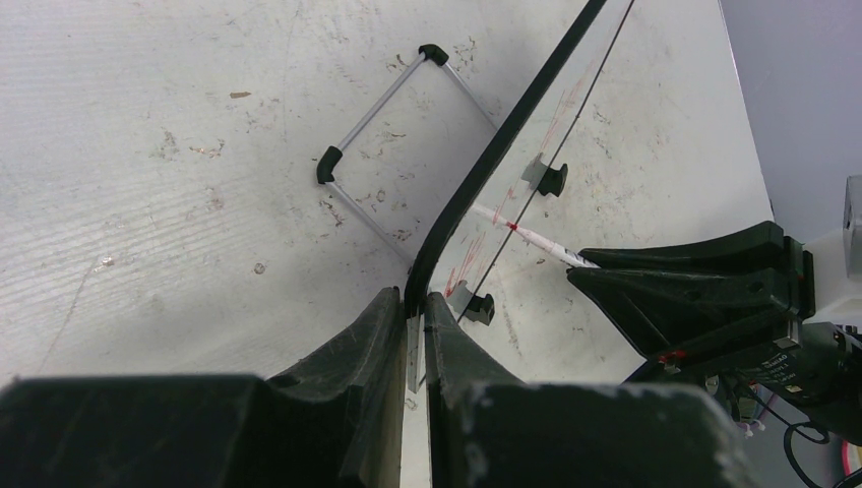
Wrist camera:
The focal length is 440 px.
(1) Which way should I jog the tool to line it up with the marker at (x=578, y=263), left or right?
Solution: The answer is right.
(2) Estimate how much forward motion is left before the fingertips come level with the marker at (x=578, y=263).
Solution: The marker at (x=578, y=263): 4.4 inches.
